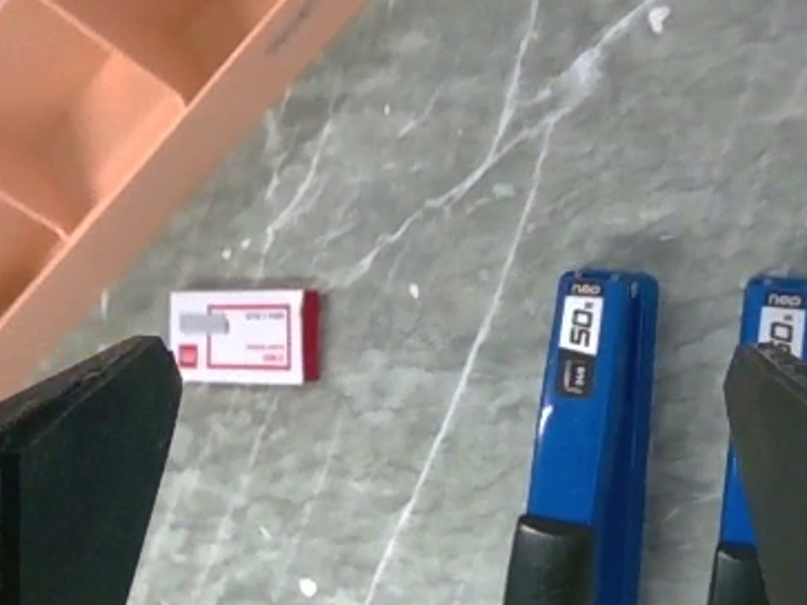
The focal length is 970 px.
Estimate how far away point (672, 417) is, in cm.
34.6
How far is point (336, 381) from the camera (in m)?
0.399
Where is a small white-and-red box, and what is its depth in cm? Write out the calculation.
Position in the image: (243, 332)
Edge pixels: (244, 290), (244, 383)
Apparent span = 383 - 290 = 93 px
Physical span ≈ 3.9 cm
Depth = focal length · physical span / apparent span = 970 · 3.9 / 93 = 40.7 cm
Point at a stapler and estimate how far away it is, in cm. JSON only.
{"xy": [570, 599], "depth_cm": 29.8}
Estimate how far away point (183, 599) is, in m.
0.421
